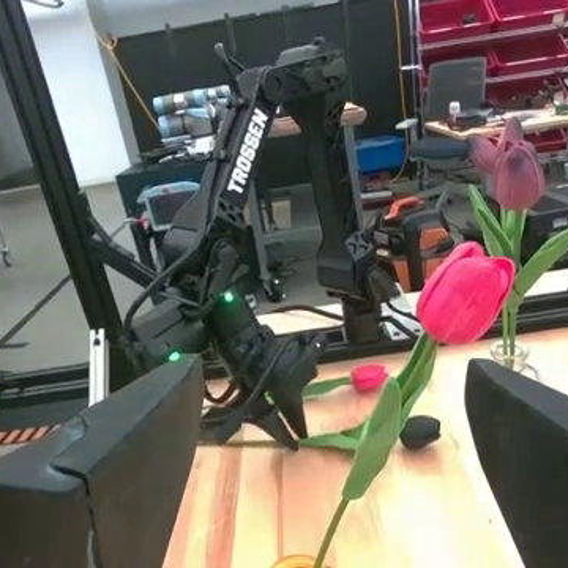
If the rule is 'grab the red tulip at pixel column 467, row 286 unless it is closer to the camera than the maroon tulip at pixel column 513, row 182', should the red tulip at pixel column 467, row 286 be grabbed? No
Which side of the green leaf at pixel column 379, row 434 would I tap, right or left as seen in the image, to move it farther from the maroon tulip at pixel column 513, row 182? Right
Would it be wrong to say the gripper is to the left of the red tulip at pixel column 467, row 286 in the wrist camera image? No
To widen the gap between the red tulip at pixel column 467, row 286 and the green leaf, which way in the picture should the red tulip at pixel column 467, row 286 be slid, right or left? Right
